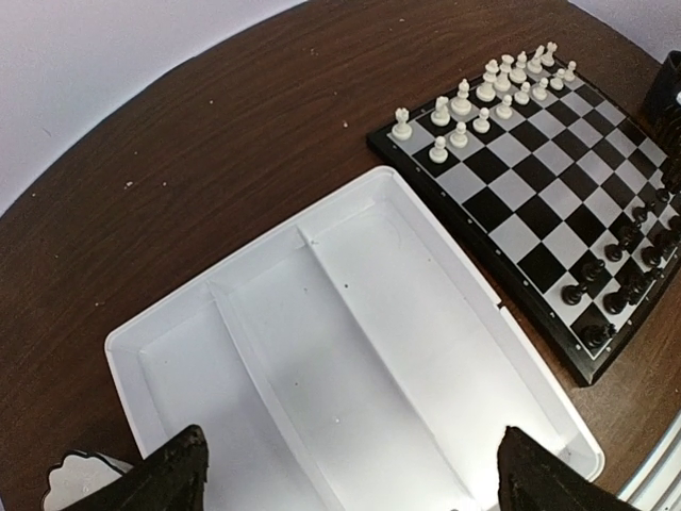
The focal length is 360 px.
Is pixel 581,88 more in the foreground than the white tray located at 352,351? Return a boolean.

false

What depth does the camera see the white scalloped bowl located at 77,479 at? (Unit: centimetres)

20.9 centimetres

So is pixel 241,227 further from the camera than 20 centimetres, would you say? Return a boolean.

true

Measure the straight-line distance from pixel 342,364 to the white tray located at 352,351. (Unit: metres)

0.012 metres

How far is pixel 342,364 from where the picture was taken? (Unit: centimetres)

25.0 centimetres

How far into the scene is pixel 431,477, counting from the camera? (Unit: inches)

8.4 inches

